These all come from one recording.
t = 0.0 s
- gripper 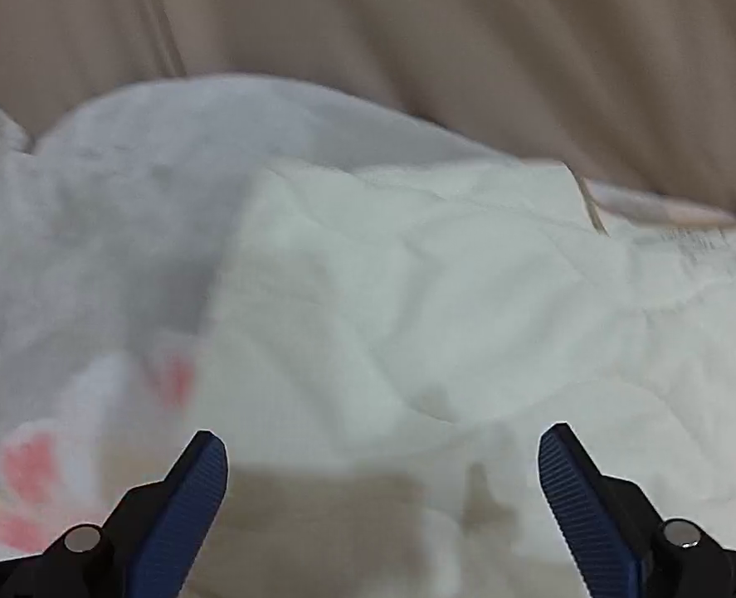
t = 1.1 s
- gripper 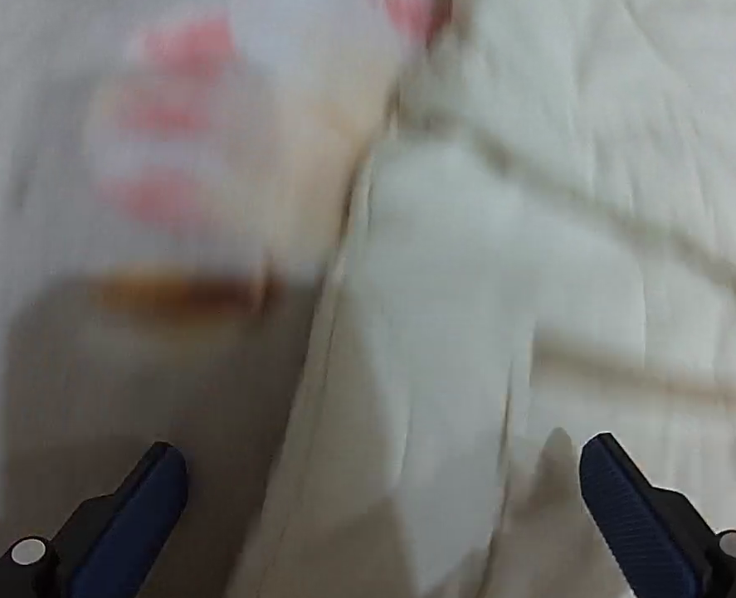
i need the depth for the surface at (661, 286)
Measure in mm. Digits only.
142
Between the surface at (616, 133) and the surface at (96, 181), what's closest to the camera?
surface at (96, 181)
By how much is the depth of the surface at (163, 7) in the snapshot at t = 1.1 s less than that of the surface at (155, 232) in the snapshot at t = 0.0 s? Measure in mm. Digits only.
101
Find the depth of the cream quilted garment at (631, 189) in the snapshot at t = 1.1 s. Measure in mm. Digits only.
149
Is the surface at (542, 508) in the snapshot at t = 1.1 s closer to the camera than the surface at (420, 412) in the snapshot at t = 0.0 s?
Yes.
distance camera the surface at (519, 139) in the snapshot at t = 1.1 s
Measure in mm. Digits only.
142
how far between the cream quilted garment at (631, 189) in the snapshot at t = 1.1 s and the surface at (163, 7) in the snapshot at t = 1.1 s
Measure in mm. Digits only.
178
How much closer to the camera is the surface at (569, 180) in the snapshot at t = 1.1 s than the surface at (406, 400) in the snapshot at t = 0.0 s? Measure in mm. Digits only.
48
